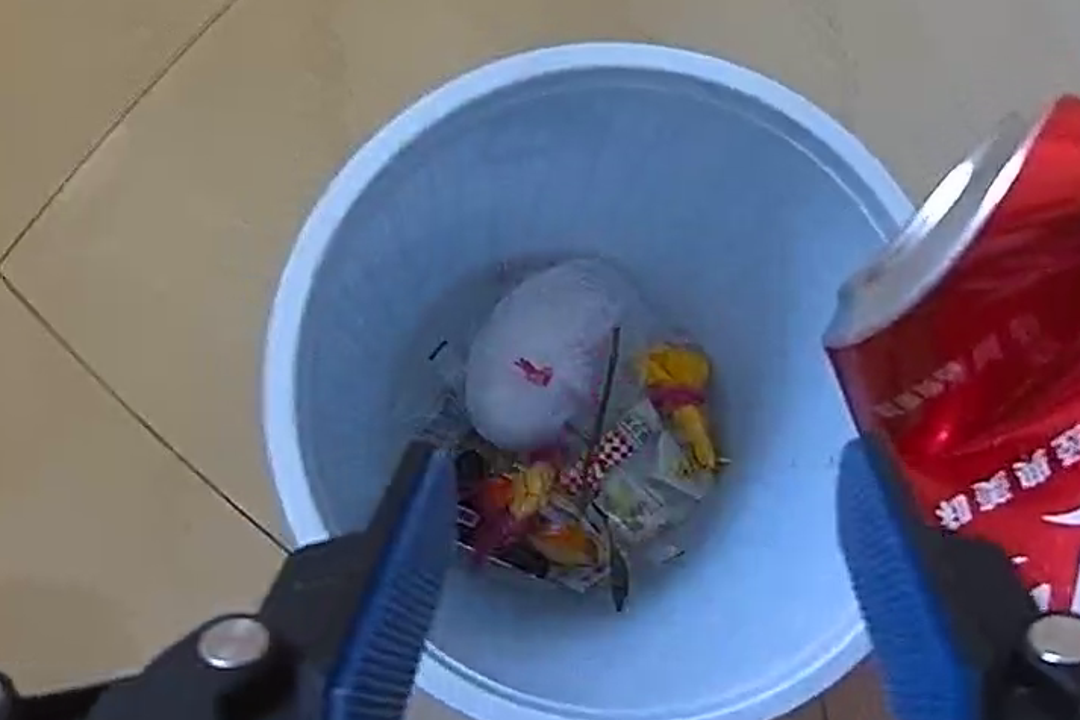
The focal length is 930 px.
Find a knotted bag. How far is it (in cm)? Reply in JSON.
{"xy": [543, 350], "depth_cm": 49.1}
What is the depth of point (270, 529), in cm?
49.3
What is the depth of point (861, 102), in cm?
65.5
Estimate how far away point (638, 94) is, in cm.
34.7
